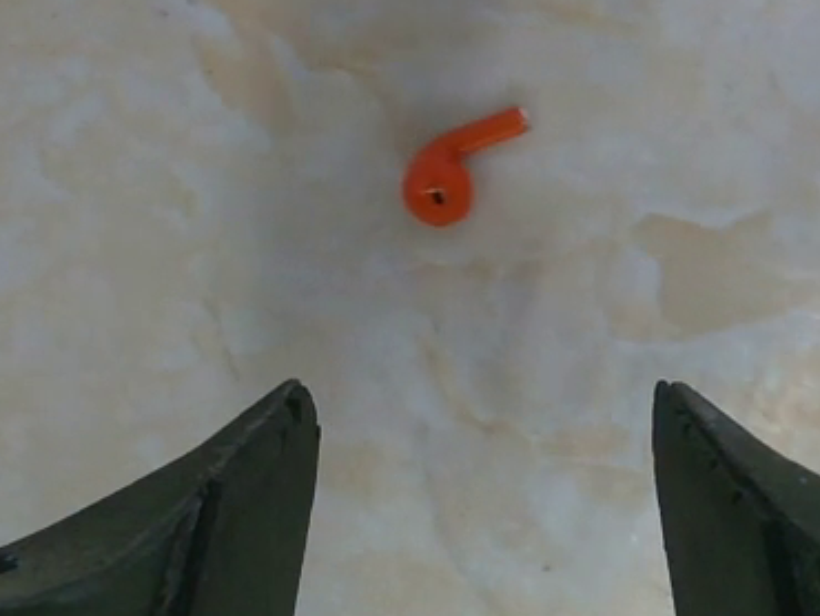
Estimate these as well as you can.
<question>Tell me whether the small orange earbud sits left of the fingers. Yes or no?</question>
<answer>Yes</answer>
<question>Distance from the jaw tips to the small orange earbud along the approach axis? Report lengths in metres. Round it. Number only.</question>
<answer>0.06</answer>
